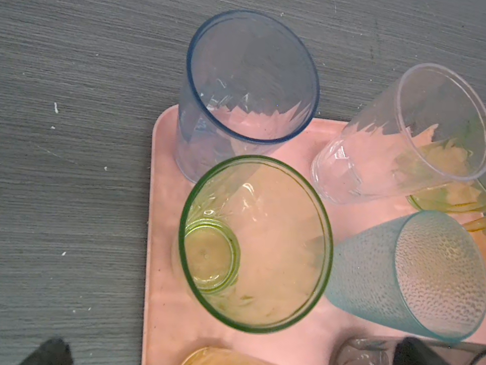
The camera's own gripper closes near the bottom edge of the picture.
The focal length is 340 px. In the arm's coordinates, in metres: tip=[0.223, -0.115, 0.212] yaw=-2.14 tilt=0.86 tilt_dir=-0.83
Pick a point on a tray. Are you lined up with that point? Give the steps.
Tray: pixel (181, 327)
Where the gripper would land if lowered straight down: (155, 322)
Offset right in the image ≈ 0.022 m
Offset up in the image ≈ -0.004 m
Image right, in the arm's axes = (cos(yaw), sin(yaw)) = (cos(-2.14), sin(-2.14)) = (-0.539, -0.842)
Image up, in the arm's axes = (-sin(yaw), cos(yaw)) = (0.842, -0.539)
Move = offset right × image right + offset up × image up = 0.022 × (-0.539, -0.842) + (-0.004) × (0.842, -0.539) = (-0.015, -0.016) m
Target = tip + move = (0.223, -0.115) + (-0.015, -0.016) = (0.208, -0.131) m
Distance to move = √((-0.015)² + (-0.016)²) = 0.022 m
Lined up (within 0.02 m)? 0.022 ≥ 0.02, so no
